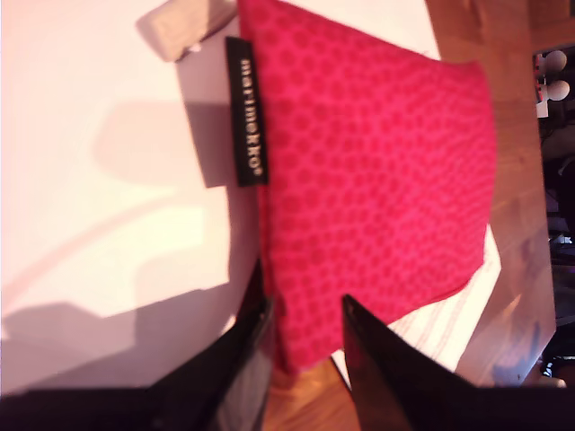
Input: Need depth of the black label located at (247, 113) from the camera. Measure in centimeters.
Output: 13.9 cm
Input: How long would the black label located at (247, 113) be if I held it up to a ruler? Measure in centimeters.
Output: 4.9 cm
